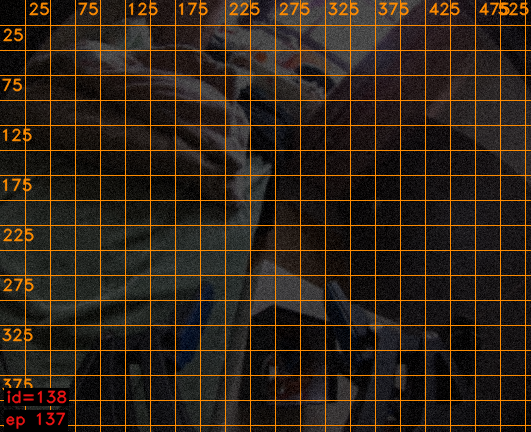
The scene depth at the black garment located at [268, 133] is 0.58 meters.
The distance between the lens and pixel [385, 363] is 0.05 meters.
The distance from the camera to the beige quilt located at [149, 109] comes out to 0.26 meters.
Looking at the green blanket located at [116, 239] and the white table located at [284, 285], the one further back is the white table.
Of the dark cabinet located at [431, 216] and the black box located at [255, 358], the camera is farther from the dark cabinet.
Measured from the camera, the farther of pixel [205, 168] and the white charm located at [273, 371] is pixel [205, 168].
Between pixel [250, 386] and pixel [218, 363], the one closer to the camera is pixel [250, 386].
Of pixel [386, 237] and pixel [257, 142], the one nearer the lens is pixel [257, 142].
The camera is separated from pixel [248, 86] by 1.03 meters.
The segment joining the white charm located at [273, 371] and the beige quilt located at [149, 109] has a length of 0.41 meters.
